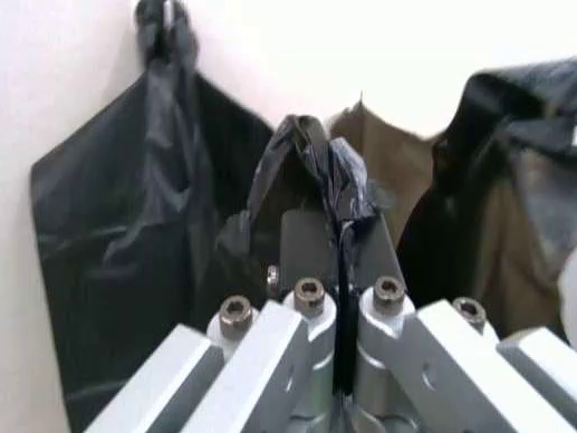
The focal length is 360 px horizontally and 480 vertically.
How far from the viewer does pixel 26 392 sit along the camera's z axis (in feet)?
1.241

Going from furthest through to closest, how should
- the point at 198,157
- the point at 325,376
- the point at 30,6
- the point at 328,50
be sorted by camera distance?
the point at 328,50 > the point at 198,157 > the point at 30,6 > the point at 325,376

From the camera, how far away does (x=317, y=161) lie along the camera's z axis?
0.405ft

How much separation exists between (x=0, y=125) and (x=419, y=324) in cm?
38.0

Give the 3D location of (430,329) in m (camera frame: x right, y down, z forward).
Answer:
(0.029, 0.017, 0.074)

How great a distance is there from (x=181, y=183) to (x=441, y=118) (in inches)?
22.38

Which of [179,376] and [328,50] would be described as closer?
[179,376]

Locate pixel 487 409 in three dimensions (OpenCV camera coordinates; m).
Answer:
(0.034, 0.025, 0.062)

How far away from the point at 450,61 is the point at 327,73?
33.7 centimetres

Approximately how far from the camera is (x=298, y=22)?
481 mm

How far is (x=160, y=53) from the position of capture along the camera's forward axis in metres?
0.363

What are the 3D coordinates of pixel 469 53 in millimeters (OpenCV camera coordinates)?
(385, -260, 747)

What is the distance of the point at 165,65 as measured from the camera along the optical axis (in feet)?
1.209

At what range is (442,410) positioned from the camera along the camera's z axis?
0.073 meters

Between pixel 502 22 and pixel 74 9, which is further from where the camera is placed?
pixel 502 22

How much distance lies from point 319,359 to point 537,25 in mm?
1085

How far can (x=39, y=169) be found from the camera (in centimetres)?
33.2

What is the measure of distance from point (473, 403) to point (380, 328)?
2.5 centimetres

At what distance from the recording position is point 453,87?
0.740 metres

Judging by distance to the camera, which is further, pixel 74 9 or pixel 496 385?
pixel 74 9

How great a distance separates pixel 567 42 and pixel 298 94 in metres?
0.941

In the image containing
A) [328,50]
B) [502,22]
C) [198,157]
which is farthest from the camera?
[502,22]

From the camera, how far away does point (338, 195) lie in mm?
119
